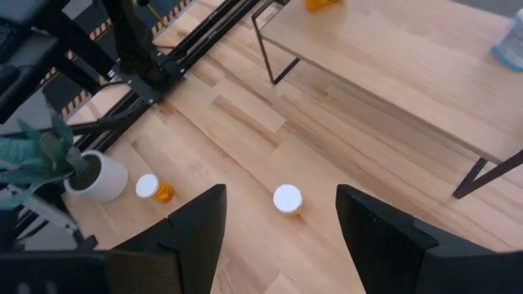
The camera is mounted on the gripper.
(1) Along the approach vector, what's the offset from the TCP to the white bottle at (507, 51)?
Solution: 25.0 cm
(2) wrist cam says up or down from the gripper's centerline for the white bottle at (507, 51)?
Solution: Up
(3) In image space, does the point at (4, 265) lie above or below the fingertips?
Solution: Below
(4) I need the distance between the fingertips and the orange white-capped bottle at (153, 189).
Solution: 42.8 cm
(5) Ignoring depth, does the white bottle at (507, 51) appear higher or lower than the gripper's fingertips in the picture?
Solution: Higher
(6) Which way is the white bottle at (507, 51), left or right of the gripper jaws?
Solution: Right
